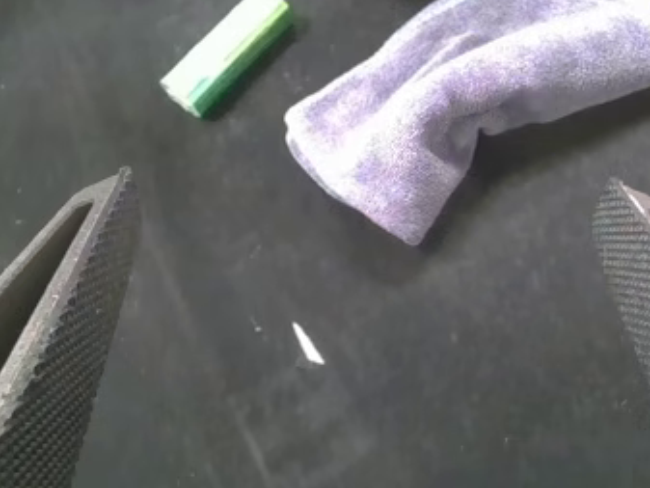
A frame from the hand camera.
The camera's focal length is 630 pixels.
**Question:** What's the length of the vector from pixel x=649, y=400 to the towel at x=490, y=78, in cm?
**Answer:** roughly 13.9 cm

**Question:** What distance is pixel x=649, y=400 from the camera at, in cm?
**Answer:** roughly 23.4 cm

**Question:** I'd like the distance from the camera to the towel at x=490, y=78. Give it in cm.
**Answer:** roughly 25.9 cm

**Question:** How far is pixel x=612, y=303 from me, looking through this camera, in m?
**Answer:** roughly 0.252 m

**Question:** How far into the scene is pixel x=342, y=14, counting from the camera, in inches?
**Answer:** roughly 14.0 in

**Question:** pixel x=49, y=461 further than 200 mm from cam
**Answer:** no

